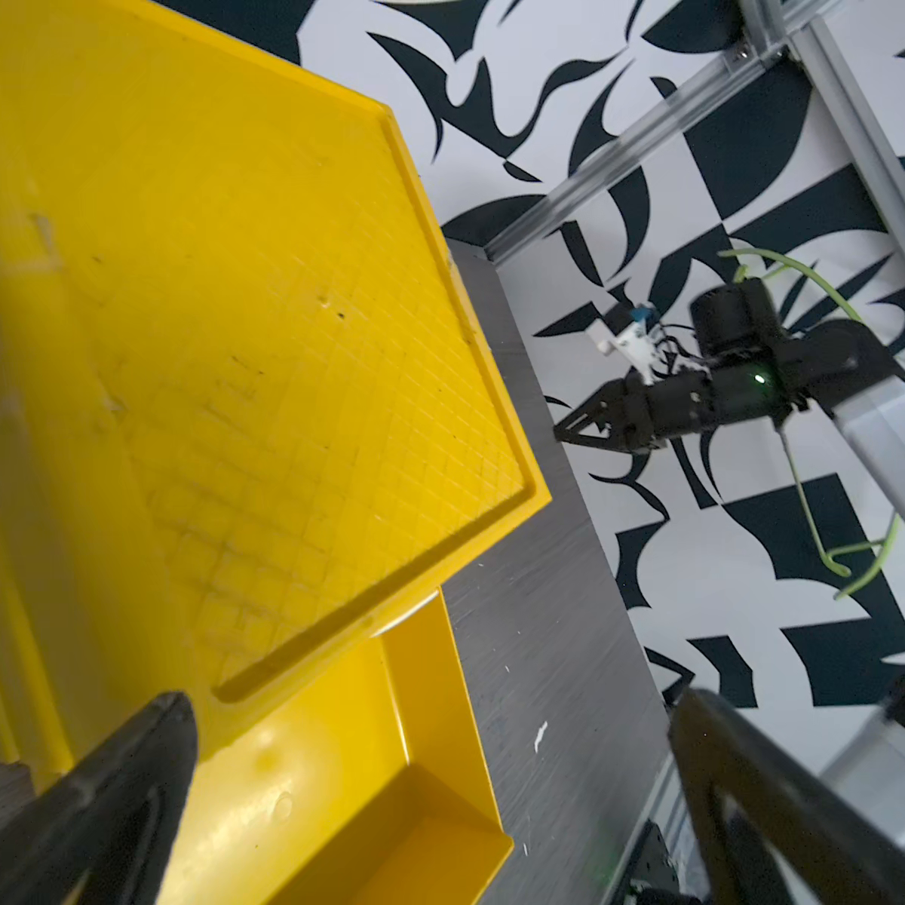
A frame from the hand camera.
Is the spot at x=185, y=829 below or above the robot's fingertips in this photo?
Below

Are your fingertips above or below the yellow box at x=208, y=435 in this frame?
Below

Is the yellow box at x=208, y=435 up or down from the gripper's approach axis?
Up

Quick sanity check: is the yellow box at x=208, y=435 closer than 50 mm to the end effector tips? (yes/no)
No

